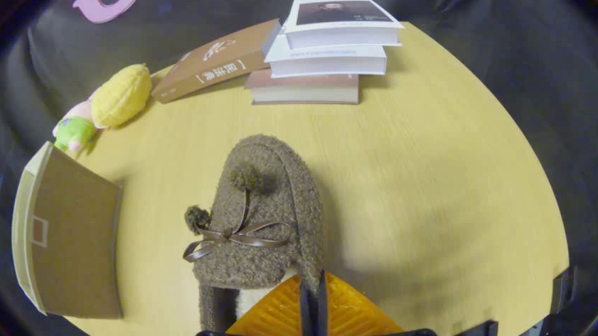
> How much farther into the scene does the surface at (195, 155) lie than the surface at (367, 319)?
~251 mm
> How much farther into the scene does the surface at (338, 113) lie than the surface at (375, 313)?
~227 mm
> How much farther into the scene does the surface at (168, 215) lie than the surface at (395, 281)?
~98 mm
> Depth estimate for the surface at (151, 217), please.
~296 mm
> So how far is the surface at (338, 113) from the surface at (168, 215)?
~290 mm
